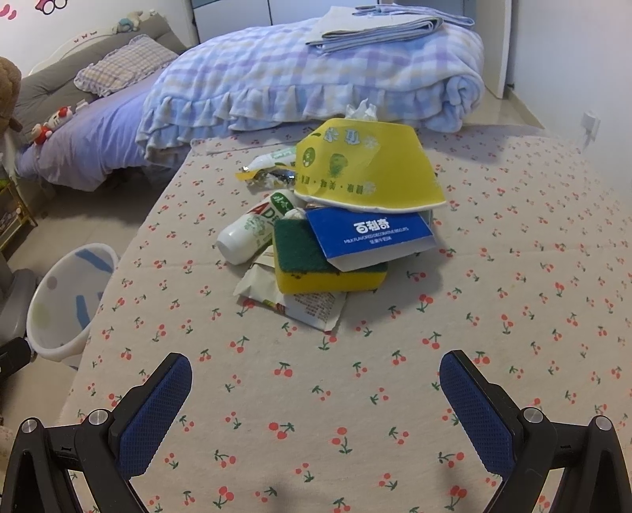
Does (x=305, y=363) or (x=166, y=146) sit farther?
(x=166, y=146)

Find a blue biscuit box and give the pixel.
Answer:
(371, 233)

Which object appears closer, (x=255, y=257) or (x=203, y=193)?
(x=255, y=257)

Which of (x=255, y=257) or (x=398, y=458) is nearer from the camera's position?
(x=398, y=458)

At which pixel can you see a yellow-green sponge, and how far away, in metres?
[316, 264], 0.213 metres

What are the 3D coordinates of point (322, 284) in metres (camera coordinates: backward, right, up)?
(-0.226, 0.003, -0.013)

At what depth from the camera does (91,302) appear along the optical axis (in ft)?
1.310

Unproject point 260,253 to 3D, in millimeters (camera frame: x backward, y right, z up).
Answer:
(-285, -57, 13)

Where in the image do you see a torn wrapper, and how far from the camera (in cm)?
[300,304], 23.6 cm

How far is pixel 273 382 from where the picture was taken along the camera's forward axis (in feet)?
0.673

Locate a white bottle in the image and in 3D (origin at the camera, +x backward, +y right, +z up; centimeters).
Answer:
(253, 229), at (-27.0, -6.1, 3.5)

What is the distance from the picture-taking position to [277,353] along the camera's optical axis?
0.220m

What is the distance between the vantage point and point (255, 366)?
0.703 ft

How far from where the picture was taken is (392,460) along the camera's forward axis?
0.520 ft

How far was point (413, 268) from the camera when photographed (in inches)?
10.35

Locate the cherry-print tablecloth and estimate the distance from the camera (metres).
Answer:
(514, 316), 0.216 metres

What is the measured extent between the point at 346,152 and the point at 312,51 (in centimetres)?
30.9

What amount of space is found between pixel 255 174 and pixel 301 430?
0.962 feet

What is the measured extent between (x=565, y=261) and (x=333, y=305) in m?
0.267

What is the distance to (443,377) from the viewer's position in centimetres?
8.9

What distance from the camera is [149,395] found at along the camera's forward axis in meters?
0.063

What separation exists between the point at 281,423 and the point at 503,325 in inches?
7.65

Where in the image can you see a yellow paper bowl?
(367, 174)
